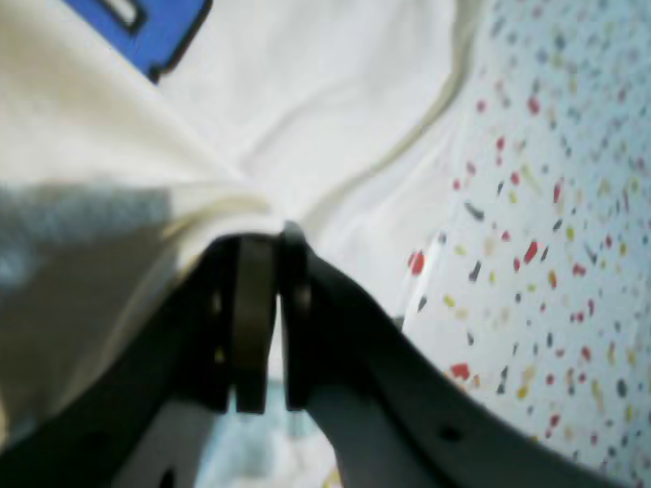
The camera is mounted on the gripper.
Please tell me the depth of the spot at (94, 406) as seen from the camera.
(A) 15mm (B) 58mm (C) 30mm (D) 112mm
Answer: B
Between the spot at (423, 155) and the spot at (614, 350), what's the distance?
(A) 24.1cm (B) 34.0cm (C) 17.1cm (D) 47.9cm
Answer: A
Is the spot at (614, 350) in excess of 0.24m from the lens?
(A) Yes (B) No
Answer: A
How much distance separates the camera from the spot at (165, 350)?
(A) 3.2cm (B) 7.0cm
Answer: B
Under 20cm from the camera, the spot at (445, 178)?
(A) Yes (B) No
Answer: B
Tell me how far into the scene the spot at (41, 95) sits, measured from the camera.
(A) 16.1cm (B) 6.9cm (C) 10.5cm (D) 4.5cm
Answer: C
